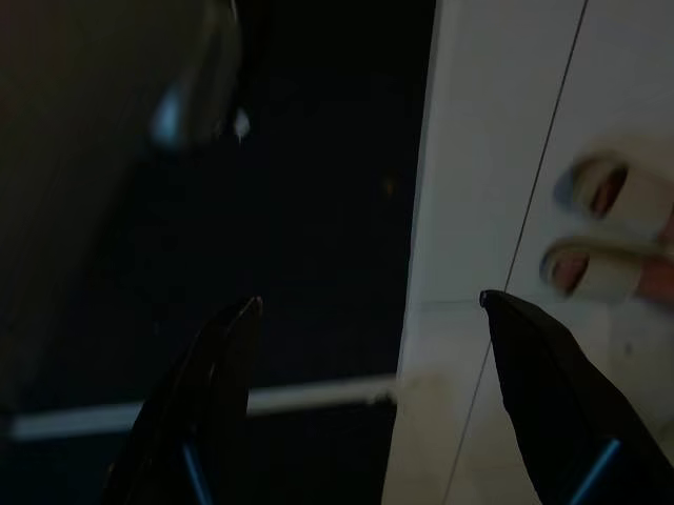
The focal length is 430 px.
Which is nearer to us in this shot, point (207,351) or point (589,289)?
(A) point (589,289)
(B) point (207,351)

B

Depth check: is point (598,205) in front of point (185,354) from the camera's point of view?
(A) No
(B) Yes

A

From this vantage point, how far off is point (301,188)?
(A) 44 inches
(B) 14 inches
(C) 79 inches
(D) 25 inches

D

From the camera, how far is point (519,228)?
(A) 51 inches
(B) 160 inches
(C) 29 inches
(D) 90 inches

C

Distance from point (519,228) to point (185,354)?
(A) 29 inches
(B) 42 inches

A

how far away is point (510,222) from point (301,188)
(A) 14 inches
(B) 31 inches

A

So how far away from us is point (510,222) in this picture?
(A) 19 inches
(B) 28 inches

B

